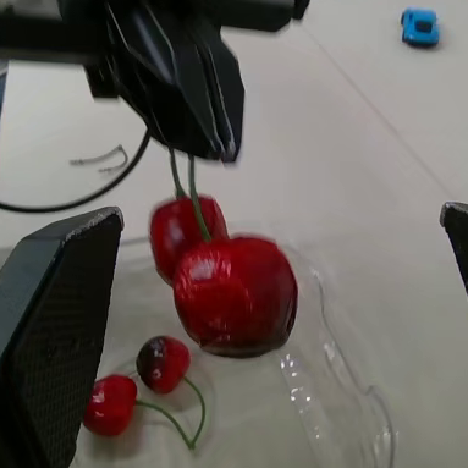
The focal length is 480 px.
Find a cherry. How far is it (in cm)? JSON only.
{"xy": [163, 357], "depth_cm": 28.7}
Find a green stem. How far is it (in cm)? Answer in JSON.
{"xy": [201, 220], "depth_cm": 13.4}
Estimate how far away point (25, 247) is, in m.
0.074
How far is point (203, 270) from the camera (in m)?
0.110
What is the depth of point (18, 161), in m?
0.447
